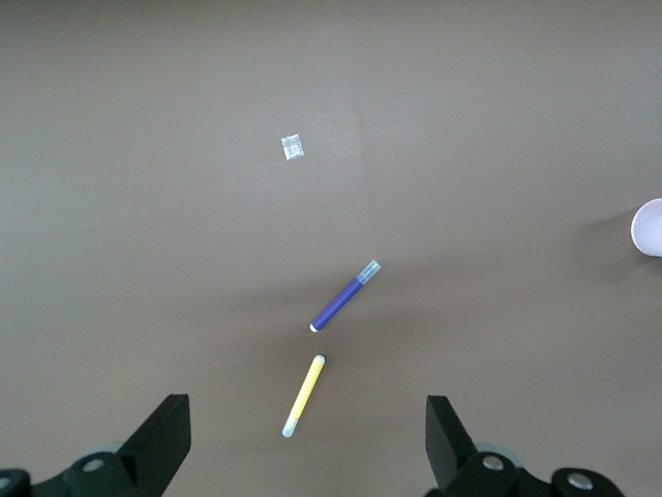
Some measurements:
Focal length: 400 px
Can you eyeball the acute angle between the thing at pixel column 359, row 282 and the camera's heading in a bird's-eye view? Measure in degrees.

44

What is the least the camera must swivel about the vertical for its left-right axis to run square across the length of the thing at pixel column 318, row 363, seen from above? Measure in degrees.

23

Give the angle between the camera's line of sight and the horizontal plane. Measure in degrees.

83

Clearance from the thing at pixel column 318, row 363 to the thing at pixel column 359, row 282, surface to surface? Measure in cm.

3.6

